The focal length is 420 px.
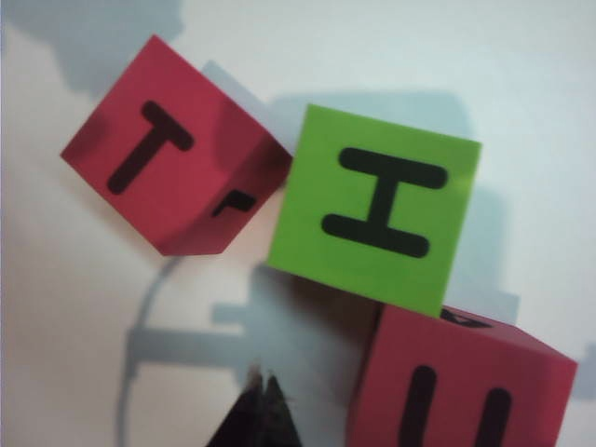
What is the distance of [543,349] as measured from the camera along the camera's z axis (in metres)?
0.12

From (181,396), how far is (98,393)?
38 mm

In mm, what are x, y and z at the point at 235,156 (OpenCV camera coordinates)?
(-21, -20, 128)

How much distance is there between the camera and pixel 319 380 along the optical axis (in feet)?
0.56

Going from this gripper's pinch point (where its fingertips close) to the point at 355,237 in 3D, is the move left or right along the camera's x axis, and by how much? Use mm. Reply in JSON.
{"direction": "right", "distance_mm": 24}

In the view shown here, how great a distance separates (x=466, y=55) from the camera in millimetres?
167

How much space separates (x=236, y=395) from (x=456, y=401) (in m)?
0.09

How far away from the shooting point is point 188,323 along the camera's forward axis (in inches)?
7.07

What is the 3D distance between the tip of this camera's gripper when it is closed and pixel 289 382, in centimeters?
8.0

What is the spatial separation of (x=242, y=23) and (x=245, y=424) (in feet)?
0.53

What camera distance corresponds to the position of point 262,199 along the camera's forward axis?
6.72 inches

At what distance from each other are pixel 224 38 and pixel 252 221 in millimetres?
80

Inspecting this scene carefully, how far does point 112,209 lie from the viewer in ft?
0.62

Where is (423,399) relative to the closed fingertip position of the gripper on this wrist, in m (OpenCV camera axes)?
(0.041, 0.011, 0.020)

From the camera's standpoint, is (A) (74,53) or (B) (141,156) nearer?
(B) (141,156)

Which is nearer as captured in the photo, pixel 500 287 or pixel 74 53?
pixel 500 287

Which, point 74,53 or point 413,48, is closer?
point 413,48

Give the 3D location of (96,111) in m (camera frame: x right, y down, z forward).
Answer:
(-0.066, -0.036, 0.137)

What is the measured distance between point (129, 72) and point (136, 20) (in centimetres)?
7.3

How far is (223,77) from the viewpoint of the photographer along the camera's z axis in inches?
7.21

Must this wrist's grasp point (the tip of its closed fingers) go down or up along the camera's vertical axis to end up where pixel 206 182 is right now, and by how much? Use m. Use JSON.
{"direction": "up", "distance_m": 0.049}

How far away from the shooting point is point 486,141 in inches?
6.47

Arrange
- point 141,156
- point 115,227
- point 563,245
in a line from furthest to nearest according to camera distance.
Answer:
point 115,227 → point 563,245 → point 141,156

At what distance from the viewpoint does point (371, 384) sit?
0.12 m

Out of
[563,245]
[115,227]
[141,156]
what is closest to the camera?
[141,156]

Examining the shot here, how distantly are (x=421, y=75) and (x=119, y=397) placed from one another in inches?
7.25

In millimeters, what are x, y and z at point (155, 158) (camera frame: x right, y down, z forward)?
(-46, -20, 132)
